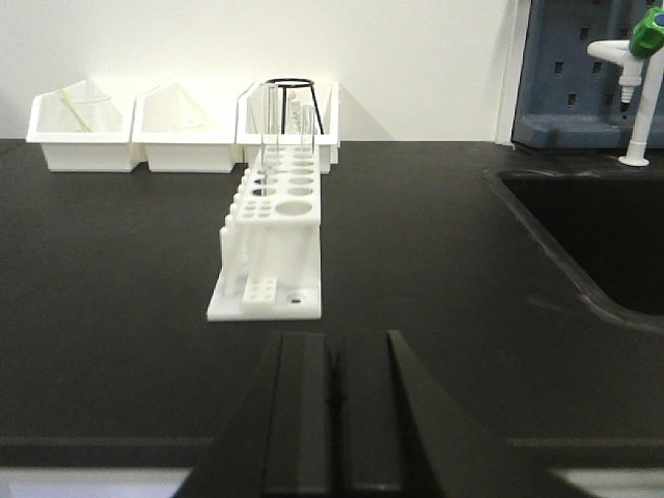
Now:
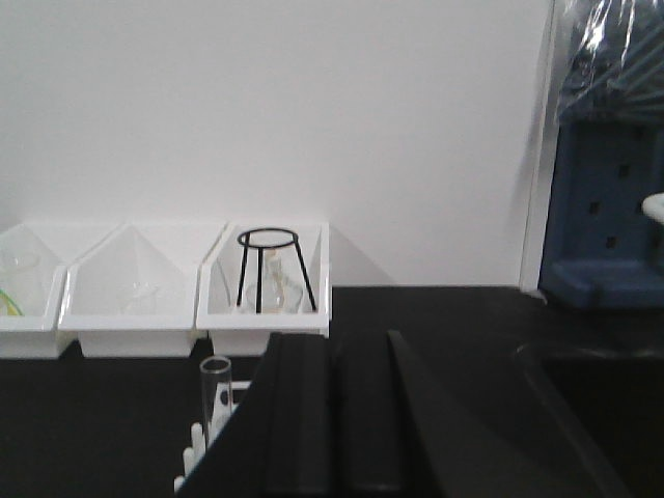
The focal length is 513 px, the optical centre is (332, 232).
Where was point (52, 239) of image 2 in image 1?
[112, 93]
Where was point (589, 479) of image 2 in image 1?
[519, 223]
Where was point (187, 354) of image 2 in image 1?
[228, 171]
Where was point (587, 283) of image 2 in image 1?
[547, 127]
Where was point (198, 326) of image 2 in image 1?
[238, 142]
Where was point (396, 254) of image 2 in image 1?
[394, 111]
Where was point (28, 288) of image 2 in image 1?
[103, 120]
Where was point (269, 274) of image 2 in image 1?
[290, 113]
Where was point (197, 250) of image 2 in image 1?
[230, 105]
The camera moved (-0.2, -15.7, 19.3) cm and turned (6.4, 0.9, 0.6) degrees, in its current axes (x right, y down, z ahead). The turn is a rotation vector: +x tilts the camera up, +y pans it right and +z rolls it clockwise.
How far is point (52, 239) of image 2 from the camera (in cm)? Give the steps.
Match in image 1: (112, 93)
Lens distortion: small
Without the rotation = (112, 93) rotated by (-6.4, -0.9, -0.6) degrees = (107, 155)
Disparity in y = 155 - 239 = -84 px
Pixels from centre = 155 - 232 = -77 px
Depth = (focal length × move down - pixels from centre × move ahead) / disparity = (513 × (-15.7) - (-77) × 19.3) / (-84) = (-8054.1 - (-1486.1)) / (-84) = -6568 / (-84) = 78.2 cm
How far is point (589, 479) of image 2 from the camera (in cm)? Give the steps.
Match in image 1: (519, 223)
Lens distortion: small
Without the rotation = (519, 223) rotated by (-6.4, -0.9, -0.6) degrees = (511, 278)
Disparity in y = 278 - 479 = -201 px
Pixels from centre = 278 - 232 = 46 px
Depth = (focal length × move down - pixels from centre × move ahead) / disparity = (513 × (-15.7) - 46 × 19.3) / (-201) = (-8054.1 - 887.8) / (-201) = -8941.9 / (-201) = 44.5 cm
